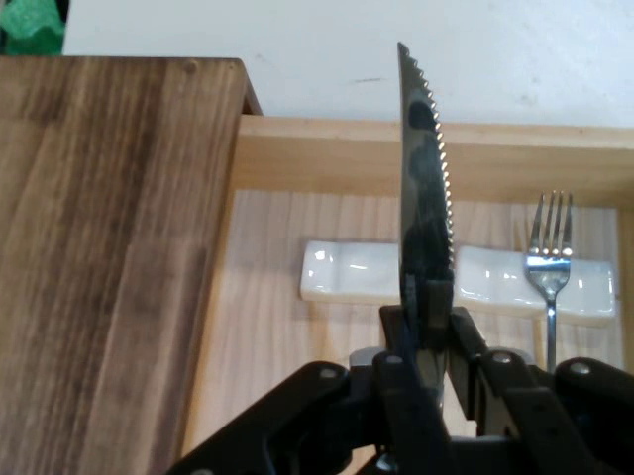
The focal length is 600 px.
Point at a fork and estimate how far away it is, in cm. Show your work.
Location: (550, 266)
Endpoints: (527, 279), (567, 282)
Apparent size = sqrt((567 - 527)^2 + (282 - 279)^2) = 40 px
True size: about 2.6 cm
Distance = focal length * true size / apparent size = 600 * 2.6 / 40 = 39.0 cm
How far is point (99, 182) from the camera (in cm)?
38.2
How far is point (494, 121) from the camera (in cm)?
50.6
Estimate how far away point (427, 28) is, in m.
0.55
